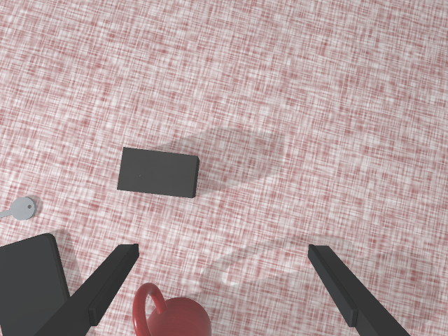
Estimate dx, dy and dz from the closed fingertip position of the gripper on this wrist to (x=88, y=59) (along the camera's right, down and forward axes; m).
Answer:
(-0.158, -0.168, 0.161)

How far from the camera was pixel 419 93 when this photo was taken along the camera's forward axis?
29.6 cm

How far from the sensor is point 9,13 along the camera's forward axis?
0.929 ft

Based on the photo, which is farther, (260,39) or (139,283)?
(260,39)

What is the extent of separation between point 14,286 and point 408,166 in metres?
0.455

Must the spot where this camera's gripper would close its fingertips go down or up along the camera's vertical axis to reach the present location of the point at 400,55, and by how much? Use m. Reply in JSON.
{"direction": "up", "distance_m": 0.181}

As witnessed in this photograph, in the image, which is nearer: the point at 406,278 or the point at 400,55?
the point at 406,278

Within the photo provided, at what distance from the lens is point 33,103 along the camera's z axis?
10.84 inches

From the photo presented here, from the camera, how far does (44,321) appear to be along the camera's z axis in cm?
24.9

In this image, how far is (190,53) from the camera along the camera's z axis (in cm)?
28.8

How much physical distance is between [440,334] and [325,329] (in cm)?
13.3

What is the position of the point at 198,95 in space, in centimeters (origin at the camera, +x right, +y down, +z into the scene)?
(-3.0, -8.5, 28.4)

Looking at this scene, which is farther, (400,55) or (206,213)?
(400,55)

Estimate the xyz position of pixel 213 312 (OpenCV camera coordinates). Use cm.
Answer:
(-1.1, 15.8, 26.4)

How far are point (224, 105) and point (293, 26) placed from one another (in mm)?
131

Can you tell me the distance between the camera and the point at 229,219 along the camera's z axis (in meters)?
0.274

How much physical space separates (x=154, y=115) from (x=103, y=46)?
0.102m

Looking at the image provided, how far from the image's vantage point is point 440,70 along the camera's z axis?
300 millimetres

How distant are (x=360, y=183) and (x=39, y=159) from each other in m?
0.369

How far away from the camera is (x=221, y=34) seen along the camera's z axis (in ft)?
0.958

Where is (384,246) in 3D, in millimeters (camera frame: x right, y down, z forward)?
(185, 91, 278)

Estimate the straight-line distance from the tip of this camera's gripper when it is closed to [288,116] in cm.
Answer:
20.9

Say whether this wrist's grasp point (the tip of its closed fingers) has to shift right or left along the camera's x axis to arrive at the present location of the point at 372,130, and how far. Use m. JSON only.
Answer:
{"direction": "right", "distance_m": 0.177}

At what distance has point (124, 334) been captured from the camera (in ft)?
0.848

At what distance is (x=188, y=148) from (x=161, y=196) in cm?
6.2
